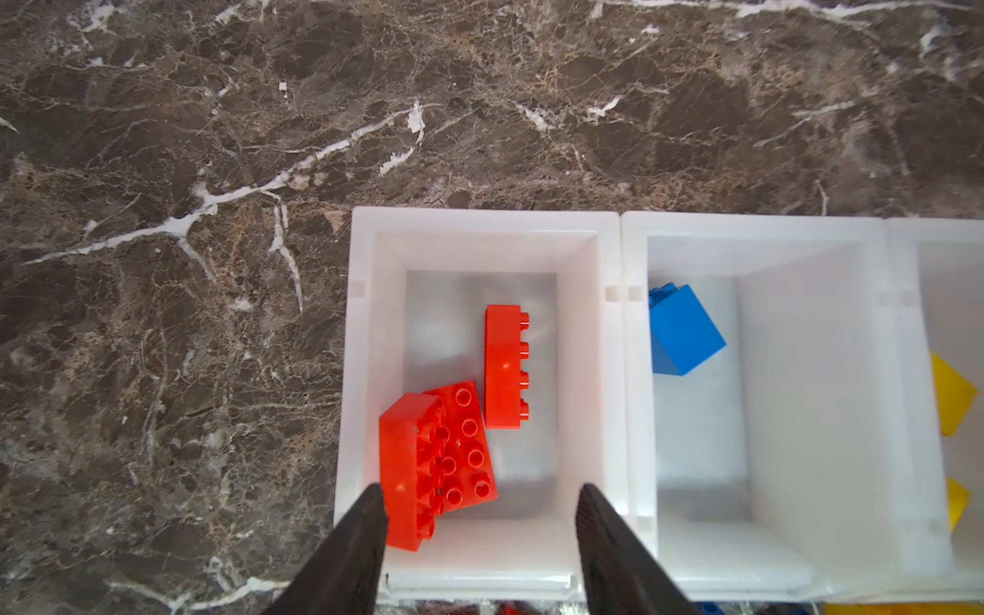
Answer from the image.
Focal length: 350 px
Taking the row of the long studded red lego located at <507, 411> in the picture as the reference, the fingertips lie below it.
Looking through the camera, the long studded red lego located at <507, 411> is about 0.190 meters away.
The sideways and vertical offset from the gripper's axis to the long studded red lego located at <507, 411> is 0.017 meters to the right and 0.046 meters down.
